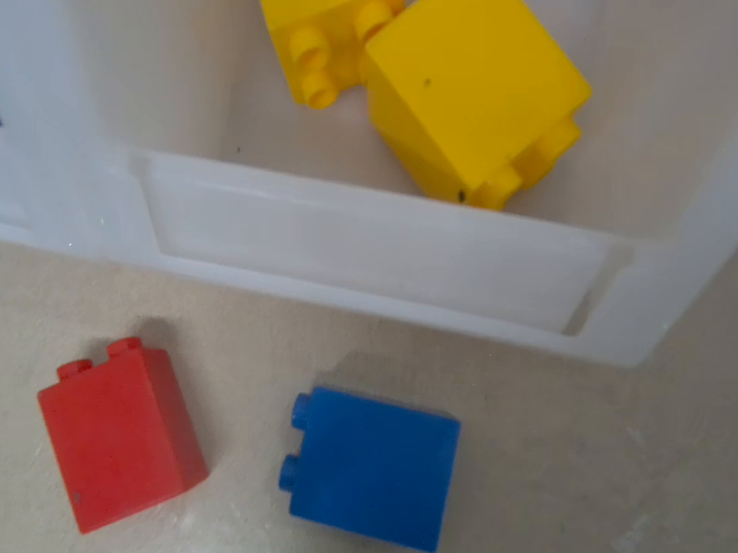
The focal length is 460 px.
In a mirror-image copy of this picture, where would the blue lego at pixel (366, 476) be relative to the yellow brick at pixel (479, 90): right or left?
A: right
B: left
A
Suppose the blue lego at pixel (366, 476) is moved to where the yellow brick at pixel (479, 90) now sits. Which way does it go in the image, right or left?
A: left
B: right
B
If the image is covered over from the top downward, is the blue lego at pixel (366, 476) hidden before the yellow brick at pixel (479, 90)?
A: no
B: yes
A
